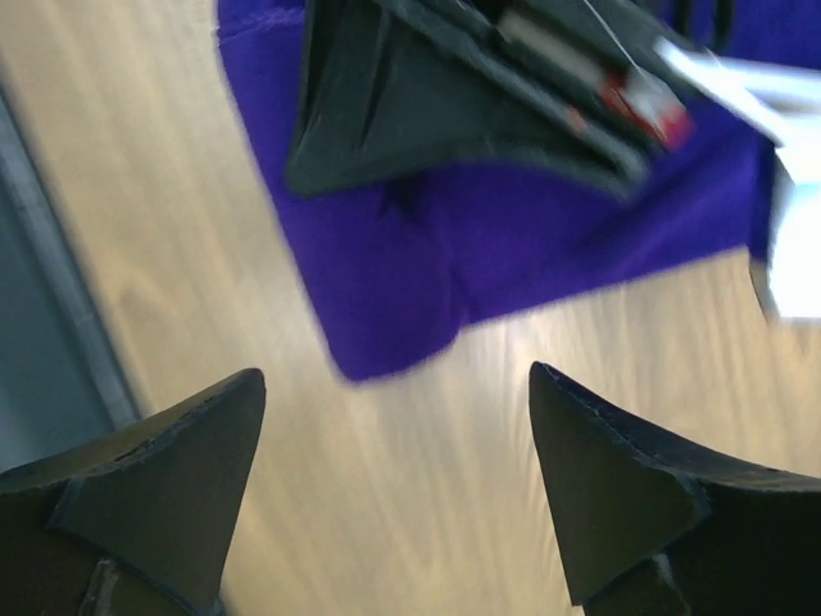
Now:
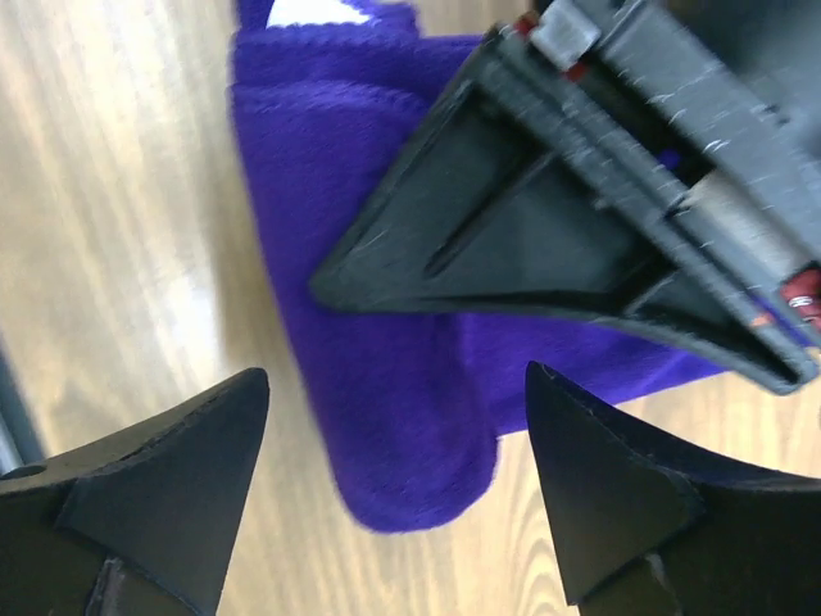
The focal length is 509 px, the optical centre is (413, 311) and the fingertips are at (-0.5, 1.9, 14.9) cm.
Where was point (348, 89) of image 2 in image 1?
[284, 12]
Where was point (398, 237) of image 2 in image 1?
[331, 119]
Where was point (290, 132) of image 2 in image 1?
[248, 53]
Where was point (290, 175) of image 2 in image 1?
[249, 81]
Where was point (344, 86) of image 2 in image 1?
[281, 11]
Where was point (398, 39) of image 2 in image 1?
out of view
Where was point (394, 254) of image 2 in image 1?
[332, 135]
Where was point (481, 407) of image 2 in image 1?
[444, 267]
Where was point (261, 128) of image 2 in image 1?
[230, 54]
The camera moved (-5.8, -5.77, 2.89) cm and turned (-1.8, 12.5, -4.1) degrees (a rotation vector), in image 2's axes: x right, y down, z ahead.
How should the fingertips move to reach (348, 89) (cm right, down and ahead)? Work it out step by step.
Same point in image 1: (284, 12)
Lens distortion: small
With the camera's turn undone = (284, 12) rotated by (1.8, -12.5, 4.1) degrees = (178, -49)
Parallax in x = 178 - 348 = -170 px
Pixels from centre = 178 - 413 = -235 px
Depth = (focal length × move right - pixels from centre × move ahead) / parallax = (509 × (-5.8) - (-235) × 2.89) / (-170) = (-2952.2 - (-679.15)) / (-170) = -2273.05 / (-170) = 13.4 cm
Right of the camera = (x - centre x) × depth / focal length = (348 - 413) × 13.4 / 509 = -1.7 cm
Down from the camera = (y - centre y) × depth / focal length = (89 - 311) × 13.4 / 509 = -5.8 cm
Offset = (right, down, depth) - fingertips = (-1.7, -5.8, 13.4) - (-0.5, 1.9, 14.9) = (-1.2, -7.7, -1.5) cm
Between the fingers? no
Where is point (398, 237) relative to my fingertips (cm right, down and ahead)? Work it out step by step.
Same point in image 1: (331, 119)
Lens distortion: small
With the camera's turn undone = (331, 119) rotated by (1.8, -12.5, 4.1) degrees = (225, 78)
Parallax in x = 225 - 398 = -173 px
Pixels from centre = 225 - 413 = -188 px
Depth = (focal length × move right - pixels from centre × move ahead) / parallax = (509 × (-5.8) - (-188) × 2.89) / (-173) = (-2952.2 - (-543.32)) / (-173) = -2408.88 / (-173) = 13.9 cm
Right of the camera = (x - centre x) × depth / focal length = (398 - 413) × 13.9 / 509 = -0.4 cm
Down from the camera = (y - centre y) × depth / focal length = (237 - 311) × 13.9 / 509 = -2.0 cm
Offset = (right, down, depth) - fingertips = (-0.4, -2.0, 13.9) - (-0.5, 1.9, 14.9) = (0.1, -3.9, -1.0) cm
Between the fingers? no
